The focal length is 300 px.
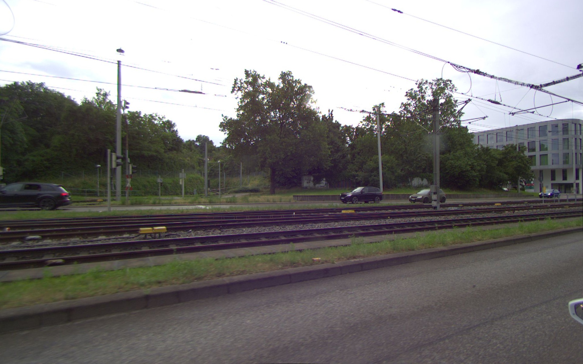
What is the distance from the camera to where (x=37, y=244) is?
25.0ft

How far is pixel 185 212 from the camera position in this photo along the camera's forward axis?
52.5ft

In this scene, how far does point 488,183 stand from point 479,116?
3912cm

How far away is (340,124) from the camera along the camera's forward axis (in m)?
61.6

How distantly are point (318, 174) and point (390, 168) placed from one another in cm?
1022

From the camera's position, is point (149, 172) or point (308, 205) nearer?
point (308, 205)

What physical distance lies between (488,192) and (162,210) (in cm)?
4668

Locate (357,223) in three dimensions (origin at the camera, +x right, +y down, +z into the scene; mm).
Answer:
(2707, 1571, 12601)

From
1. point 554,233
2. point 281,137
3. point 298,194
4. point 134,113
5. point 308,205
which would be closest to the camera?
point 554,233

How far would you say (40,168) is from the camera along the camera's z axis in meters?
39.8

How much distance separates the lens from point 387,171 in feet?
137

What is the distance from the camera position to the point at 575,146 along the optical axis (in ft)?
247

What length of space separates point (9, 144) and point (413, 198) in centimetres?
4280

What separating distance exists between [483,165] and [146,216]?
170 ft

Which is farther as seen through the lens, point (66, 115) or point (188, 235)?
point (66, 115)

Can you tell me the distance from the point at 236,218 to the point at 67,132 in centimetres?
4173

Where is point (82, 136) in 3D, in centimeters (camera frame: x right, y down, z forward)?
(-2994, -652, 4235)

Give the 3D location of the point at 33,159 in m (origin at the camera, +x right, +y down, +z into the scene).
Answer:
(-34.13, -3.14, 39.19)

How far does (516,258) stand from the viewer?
6353mm

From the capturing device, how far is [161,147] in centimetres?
5883

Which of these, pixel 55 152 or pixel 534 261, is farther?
pixel 55 152

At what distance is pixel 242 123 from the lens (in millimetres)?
41604

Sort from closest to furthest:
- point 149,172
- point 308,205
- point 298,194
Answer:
point 308,205 < point 298,194 < point 149,172
